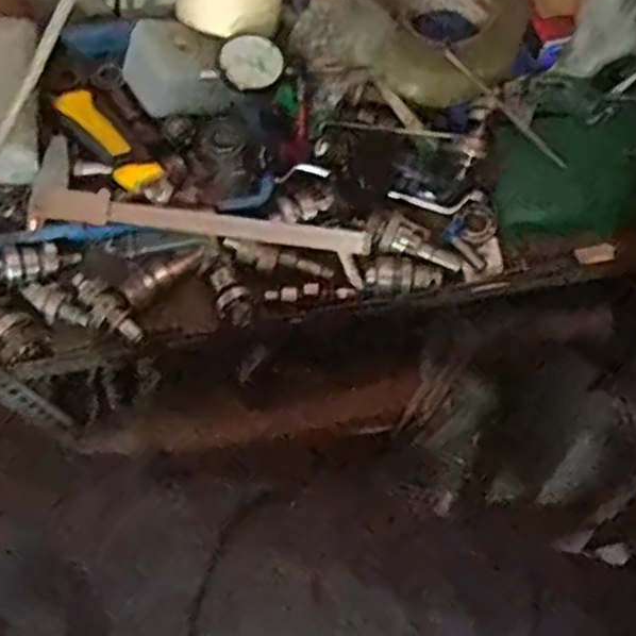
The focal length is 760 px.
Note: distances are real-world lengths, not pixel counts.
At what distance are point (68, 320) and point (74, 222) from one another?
0.276 ft

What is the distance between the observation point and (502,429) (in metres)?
1.10

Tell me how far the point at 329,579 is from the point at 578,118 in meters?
0.48

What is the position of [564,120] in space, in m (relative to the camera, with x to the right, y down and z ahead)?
(0.214, -0.171, 0.673)

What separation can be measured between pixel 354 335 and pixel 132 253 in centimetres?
28.3

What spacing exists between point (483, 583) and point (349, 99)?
0.45 m

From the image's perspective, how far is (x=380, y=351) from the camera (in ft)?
2.75

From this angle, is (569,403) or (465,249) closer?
(465,249)

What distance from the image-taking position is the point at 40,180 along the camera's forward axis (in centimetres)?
64.5

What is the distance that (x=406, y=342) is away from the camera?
84.3cm

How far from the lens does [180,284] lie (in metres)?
0.64

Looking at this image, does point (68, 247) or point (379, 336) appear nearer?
point (68, 247)

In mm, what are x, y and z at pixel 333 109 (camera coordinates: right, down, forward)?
(13, -179, 660)

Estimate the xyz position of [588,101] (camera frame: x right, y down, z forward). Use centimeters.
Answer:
(23.1, -18.5, 66.4)

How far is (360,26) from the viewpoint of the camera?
632 millimetres

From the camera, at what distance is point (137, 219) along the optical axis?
2.055ft

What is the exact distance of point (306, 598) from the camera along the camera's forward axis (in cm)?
36.2

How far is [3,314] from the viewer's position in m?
0.60

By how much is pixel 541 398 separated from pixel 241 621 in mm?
814

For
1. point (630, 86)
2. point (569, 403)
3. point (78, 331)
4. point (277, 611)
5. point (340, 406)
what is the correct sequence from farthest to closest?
1. point (569, 403)
2. point (340, 406)
3. point (630, 86)
4. point (78, 331)
5. point (277, 611)

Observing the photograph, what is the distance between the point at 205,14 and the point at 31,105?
0.17 m

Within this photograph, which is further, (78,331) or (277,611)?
(78,331)

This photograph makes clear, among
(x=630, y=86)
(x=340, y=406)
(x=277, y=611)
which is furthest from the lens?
(x=340, y=406)
